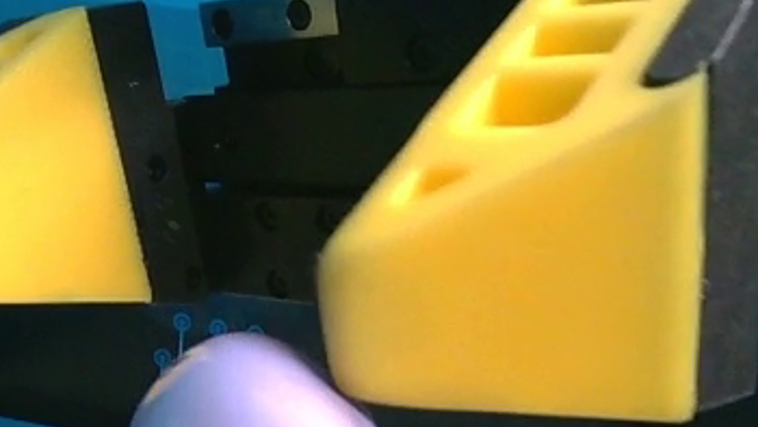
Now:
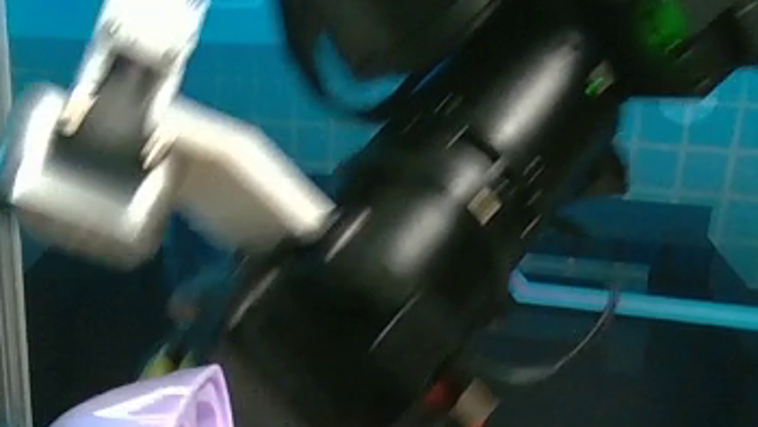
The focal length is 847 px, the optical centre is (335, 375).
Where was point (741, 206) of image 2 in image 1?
hidden
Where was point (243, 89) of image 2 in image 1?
[197, 59]
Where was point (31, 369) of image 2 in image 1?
out of view
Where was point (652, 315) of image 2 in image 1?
hidden
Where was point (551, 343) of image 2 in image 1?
hidden
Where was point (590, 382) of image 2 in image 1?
hidden
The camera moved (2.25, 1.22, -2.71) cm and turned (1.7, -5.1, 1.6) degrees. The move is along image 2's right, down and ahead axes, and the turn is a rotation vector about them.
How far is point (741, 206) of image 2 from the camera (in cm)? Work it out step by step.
In image 1: hidden, so can't triangulate
Depth ≈ 66.5 cm
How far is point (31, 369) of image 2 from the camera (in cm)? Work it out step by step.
In image 1: out of view, so can't triangulate
Depth ≈ 93.0 cm
